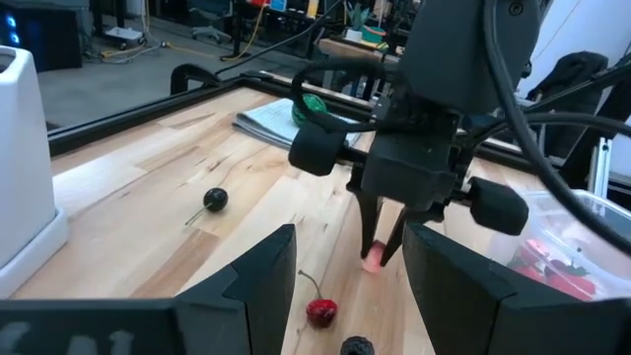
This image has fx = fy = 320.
State how much farther from the camera point <217, 57> is than the cherry at <322, 311>.
A. 362.5 cm B. 179.9 cm
A. 362.5 cm
State how much farther from the camera point <476, 41> is than point <427, 280>.
A. 11.3 cm B. 18.5 cm C. 7.0 cm D. 4.3 cm
C. 7.0 cm
State how much farther from the camera point <103, 49> is than point <241, 243>.
A. 546.9 cm B. 293.8 cm
B. 293.8 cm
Guess how far point <216, 49> is from the lens.
A. 413.0 cm B. 872.4 cm
A. 413.0 cm
Tell me if point <428, 295> is nearer to the camera than 20 cm.
A. No B. Yes
B. Yes
